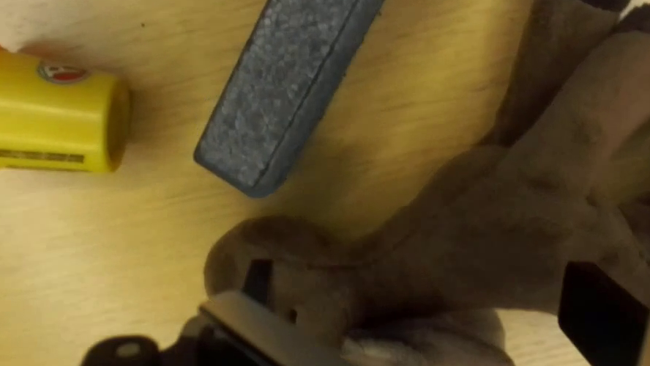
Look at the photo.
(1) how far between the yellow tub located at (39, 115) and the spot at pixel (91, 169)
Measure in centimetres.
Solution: 2.5 centimetres.
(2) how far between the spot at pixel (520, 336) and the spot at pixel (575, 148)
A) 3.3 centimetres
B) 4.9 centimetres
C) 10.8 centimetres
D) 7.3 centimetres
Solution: C
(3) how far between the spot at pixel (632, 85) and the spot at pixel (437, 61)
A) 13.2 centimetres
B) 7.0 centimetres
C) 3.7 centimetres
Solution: B
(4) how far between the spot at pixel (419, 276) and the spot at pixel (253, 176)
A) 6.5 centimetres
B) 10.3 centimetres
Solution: A
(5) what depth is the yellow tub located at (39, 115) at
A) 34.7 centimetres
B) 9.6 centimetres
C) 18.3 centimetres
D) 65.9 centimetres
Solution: C
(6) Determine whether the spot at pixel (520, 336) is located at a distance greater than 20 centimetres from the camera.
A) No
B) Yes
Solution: B
